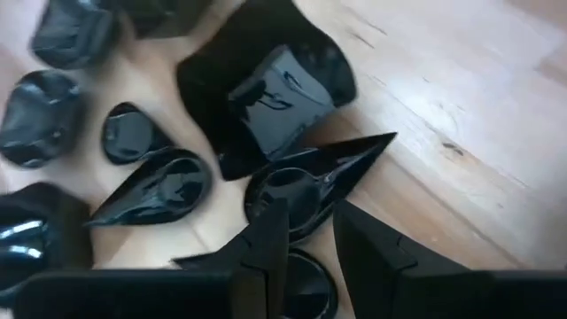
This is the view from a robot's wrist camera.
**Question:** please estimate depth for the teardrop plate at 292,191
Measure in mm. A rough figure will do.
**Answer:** Close to 167 millimetres.

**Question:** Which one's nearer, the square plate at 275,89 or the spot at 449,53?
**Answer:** The spot at 449,53, by the look of it.

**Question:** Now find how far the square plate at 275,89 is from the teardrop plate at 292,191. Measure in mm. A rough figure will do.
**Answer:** About 67 millimetres, straight-line.

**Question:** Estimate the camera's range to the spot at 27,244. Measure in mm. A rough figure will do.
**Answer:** 199 millimetres or so.

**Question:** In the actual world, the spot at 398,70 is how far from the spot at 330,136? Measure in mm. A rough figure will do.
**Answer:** They're about 52 millimetres apart.

